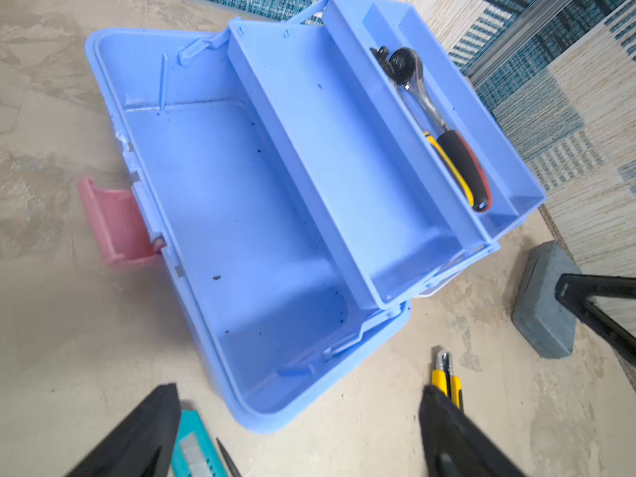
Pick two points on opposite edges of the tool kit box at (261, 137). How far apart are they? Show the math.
Physical size ≈ 27.6 cm
Endpoints: (174, 31), (409, 316)
Apparent size = √((409 − 174)² + (316 − 31)²) = 369 px
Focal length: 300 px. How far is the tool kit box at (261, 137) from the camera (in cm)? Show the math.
Distance from the camera = focal length × physical size ÷ apparent size = 300 × 27.6 ÷ 369 = 22.4 cm
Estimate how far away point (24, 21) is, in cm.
27.0
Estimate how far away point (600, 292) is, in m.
0.178
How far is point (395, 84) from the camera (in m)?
0.249
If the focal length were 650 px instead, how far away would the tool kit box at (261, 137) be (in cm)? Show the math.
Distance from the camera = focal length × physical size ÷ apparent size = 650 × 27.6 ÷ 369 = 48.6 cm
